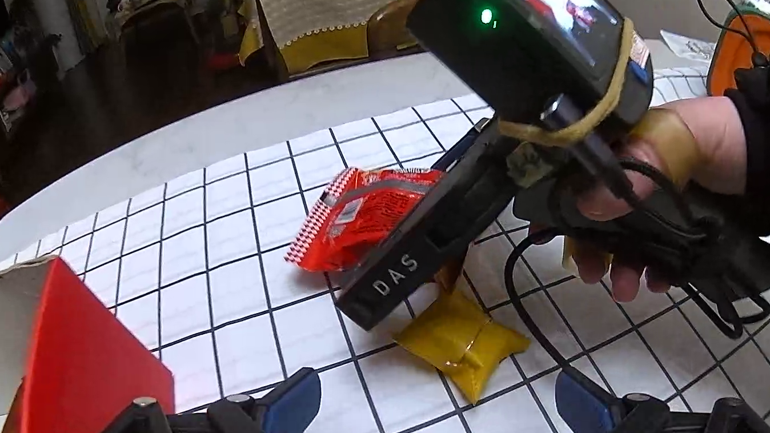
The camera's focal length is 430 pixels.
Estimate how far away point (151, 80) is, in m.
2.081
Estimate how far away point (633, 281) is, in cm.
17.7
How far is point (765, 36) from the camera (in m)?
0.284
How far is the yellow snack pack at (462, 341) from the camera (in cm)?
21.7
